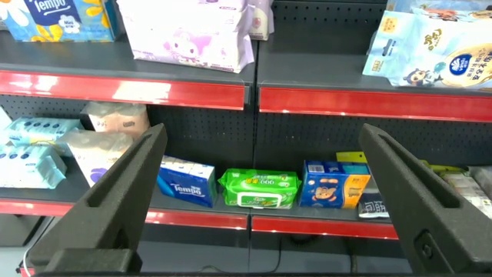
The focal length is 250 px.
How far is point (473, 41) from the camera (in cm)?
34.9
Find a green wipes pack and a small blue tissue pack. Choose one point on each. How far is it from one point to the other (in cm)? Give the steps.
Green wipes pack: at (258, 188), depth ≈ 62.4 cm
Small blue tissue pack: at (33, 164), depth ≈ 64.9 cm
Difference across the image ≈ 58.0 cm
Depth difference = 64.9 - 62.4 = 2.5 cm
Straight-line distance = √(difference across the image² + depth difference²) = √(58.0² + 2.5²) = 58.1 cm
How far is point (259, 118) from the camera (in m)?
0.76
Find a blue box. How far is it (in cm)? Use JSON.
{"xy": [187, 183], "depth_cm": 60.8}
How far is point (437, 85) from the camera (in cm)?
39.3
